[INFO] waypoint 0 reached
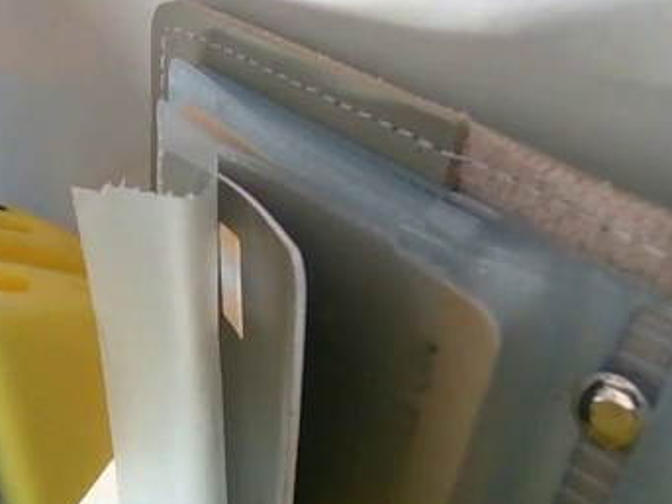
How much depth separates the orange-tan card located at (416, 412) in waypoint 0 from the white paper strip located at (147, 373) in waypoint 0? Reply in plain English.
It's 2.1 cm deeper.
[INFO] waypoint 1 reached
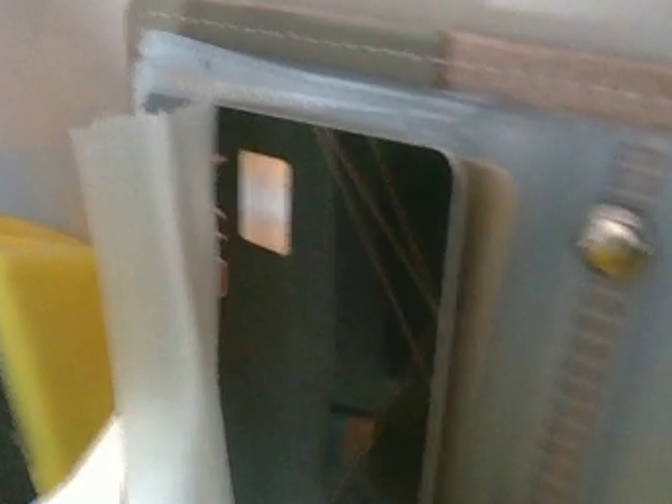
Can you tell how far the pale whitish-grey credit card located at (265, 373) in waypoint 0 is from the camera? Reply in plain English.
Approximately 9.2 cm.
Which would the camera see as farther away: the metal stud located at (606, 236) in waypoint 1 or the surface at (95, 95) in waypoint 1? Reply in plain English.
The surface at (95, 95) in waypoint 1, by depth.
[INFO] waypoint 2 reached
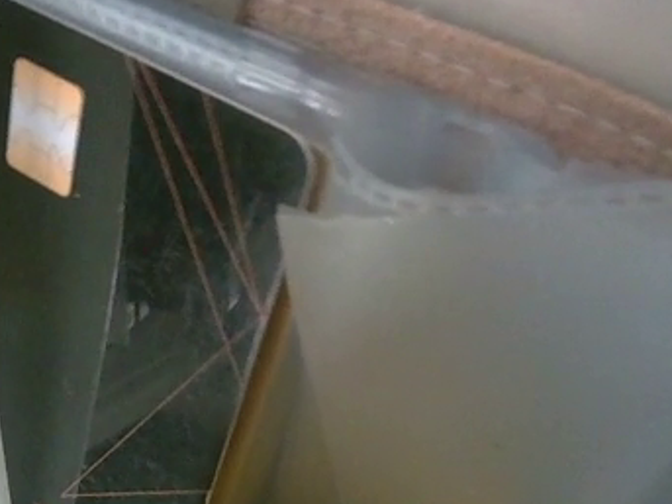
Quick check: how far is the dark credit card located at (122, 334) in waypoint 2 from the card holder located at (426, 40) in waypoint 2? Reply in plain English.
Around 4.7 cm, point to point.
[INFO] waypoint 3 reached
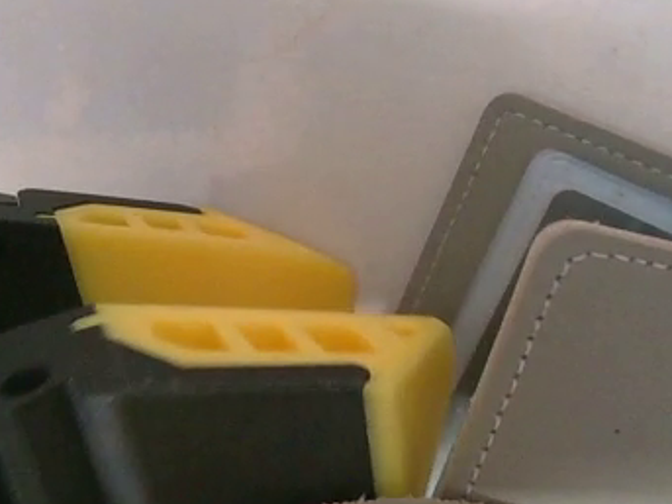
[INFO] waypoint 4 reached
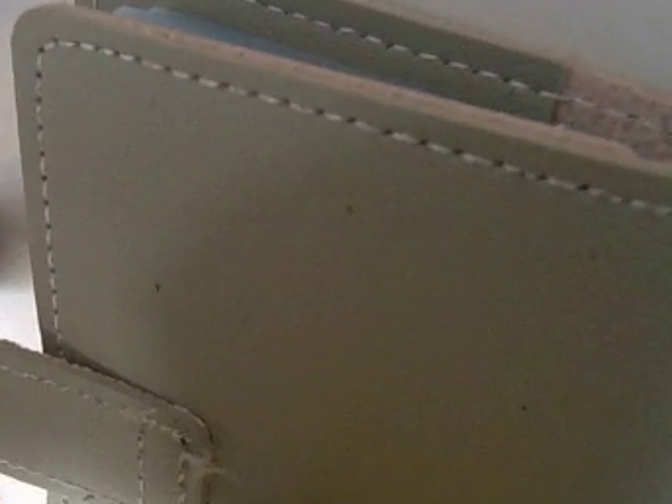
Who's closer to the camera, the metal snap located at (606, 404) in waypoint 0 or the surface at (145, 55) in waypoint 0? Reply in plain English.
The metal snap located at (606, 404) in waypoint 0 is nearer.
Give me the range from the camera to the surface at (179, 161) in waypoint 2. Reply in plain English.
Close to 7.8 cm.
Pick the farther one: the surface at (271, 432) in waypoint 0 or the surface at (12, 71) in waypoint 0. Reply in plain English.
The surface at (12, 71) in waypoint 0 is deeper.
